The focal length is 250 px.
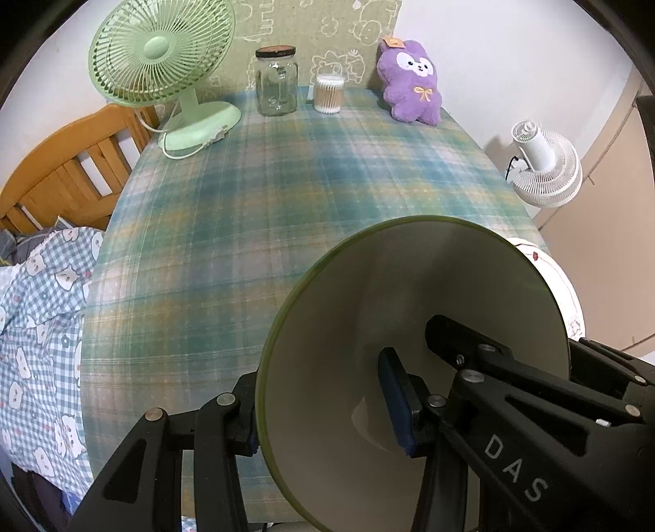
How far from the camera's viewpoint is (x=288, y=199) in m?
0.299

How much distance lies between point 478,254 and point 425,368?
0.217ft

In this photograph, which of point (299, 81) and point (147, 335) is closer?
point (147, 335)

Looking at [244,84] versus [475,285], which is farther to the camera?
[244,84]

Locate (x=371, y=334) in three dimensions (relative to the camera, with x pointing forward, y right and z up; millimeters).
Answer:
(117, 20, -23)

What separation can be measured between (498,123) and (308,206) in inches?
30.85

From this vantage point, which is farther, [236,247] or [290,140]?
[290,140]

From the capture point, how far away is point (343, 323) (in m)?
0.106

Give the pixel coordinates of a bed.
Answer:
(41, 327)

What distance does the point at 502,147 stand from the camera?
0.664m

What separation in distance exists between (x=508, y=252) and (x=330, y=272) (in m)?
0.075

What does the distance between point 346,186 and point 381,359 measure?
264 millimetres

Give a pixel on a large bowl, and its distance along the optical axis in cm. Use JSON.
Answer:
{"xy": [360, 311], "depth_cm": 11.0}

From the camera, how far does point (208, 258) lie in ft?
0.837

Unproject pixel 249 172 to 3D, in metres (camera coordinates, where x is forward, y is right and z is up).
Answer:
(0.318, -0.114, 0.160)

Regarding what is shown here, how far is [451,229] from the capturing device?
0.087 m

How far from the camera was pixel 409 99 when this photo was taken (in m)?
0.386

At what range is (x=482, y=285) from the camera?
0.102 m

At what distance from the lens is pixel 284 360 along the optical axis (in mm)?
76
